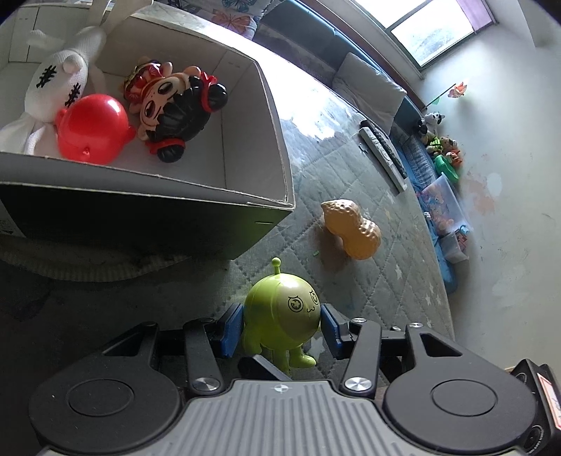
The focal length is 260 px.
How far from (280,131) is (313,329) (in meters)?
0.131

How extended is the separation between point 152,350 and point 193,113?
149 mm

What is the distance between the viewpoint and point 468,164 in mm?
1707

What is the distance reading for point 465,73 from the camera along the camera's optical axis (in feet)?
5.583

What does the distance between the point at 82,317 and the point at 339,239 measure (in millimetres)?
252

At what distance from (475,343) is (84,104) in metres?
2.135

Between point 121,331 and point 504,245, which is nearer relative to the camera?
point 121,331

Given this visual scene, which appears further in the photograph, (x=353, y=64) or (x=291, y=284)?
(x=353, y=64)

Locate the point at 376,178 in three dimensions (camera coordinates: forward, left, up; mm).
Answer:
(441, -170, 124)

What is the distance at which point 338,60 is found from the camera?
58.67 inches

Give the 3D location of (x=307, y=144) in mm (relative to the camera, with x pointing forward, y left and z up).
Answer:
(330, -33, 137)

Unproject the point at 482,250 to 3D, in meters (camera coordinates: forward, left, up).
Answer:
(1.534, -1.492, -0.029)

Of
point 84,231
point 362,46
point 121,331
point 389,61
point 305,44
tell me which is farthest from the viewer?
point 389,61

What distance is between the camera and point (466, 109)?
1.716 metres

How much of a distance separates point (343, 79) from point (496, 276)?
1.794 metres

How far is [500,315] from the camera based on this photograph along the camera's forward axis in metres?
1.301

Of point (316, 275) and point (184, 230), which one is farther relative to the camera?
point (316, 275)

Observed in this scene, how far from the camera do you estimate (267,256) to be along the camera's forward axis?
0.210 metres

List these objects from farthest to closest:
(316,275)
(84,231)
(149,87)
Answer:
(316,275), (149,87), (84,231)

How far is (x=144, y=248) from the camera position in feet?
0.454

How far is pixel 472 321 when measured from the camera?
1.474 metres

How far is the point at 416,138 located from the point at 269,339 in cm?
241.8

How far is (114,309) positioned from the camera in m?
0.124
